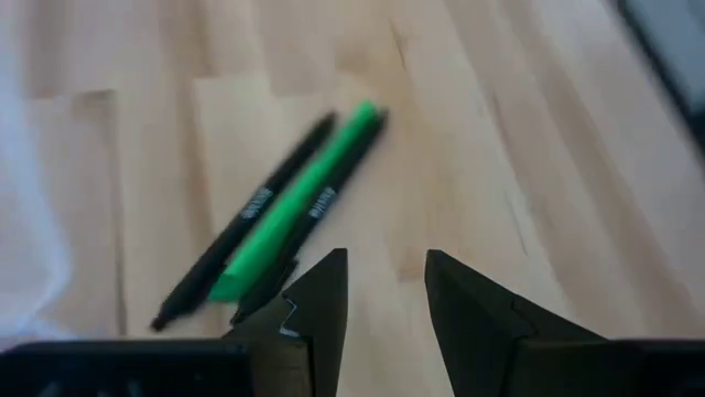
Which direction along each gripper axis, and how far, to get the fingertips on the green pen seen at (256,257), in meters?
left 0.060 m, down 0.032 m and forward 0.063 m
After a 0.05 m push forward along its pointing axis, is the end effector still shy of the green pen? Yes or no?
yes
